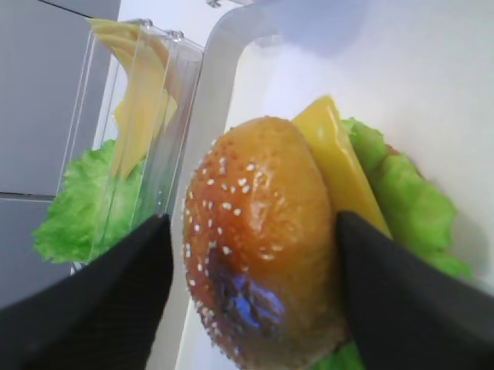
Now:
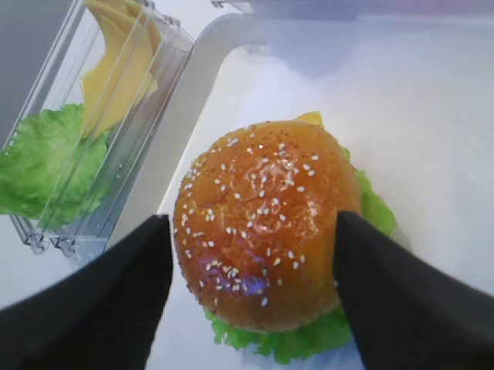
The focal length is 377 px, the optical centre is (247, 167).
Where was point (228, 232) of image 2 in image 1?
moved
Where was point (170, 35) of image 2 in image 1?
[176, 49]
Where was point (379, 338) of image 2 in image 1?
on the gripper
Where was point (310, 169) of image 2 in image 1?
moved
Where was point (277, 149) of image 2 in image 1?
moved
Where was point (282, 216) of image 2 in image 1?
moved
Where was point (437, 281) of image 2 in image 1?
on the gripper
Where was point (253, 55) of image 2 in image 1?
[266, 48]
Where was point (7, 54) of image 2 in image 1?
[61, 104]
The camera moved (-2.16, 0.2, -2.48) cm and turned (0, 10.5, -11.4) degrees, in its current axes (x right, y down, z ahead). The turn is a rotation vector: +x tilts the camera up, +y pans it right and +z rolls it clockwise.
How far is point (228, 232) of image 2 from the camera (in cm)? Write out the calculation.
Match in image 1: it moved, so can't triangulate
Depth ≈ 14.3 cm
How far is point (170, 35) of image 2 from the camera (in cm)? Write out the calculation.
Match in image 1: (176, 49)
Lens distortion: small
Corrected for the turn = (176, 49) rotated by (0, -10.5, 11.4) degrees = (128, 24)
Disparity in x = 128 − 170 = -42 px
Pixels from centre = 128 − 247 = -119 px
Depth = (focal length × move right − pixels from centre × move ahead) / disparity = (377 × (-2.16) − (-119) × (-2.48)) / (-42) = (-814.32 − 295.12) / (-42) = -1109.44 / (-42) = 26.4 cm
